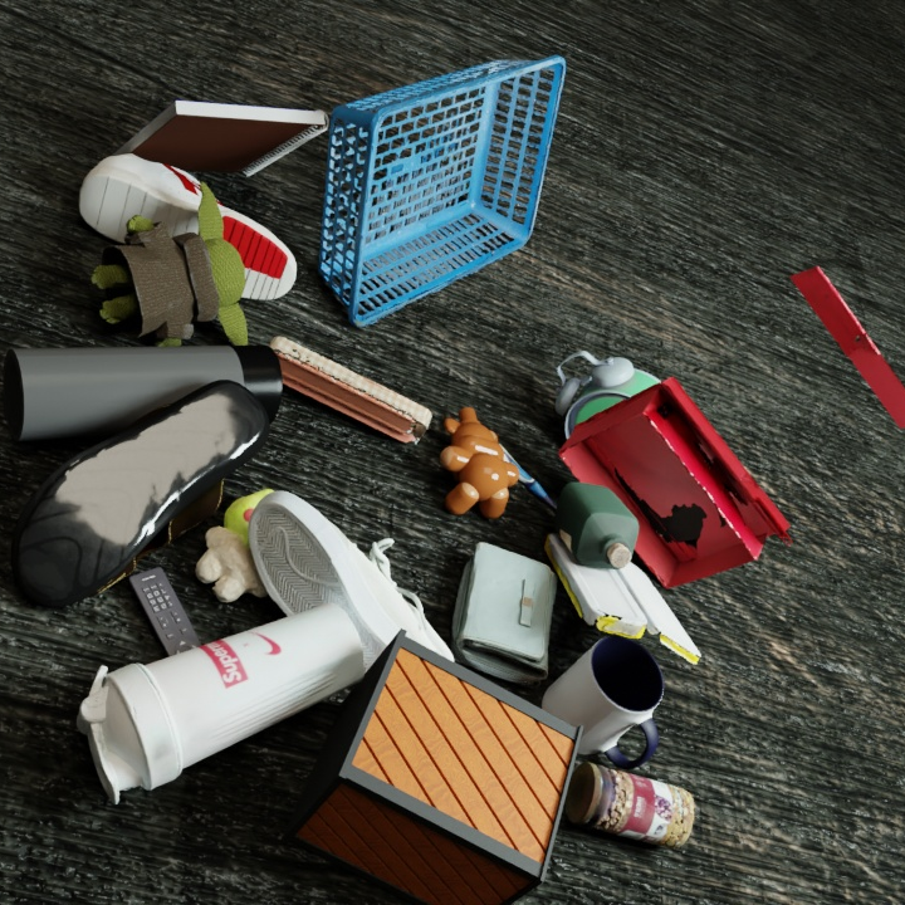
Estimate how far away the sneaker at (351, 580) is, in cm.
103.9
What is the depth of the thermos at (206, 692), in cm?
92.1
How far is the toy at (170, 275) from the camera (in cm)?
116.4
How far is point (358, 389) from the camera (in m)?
1.176
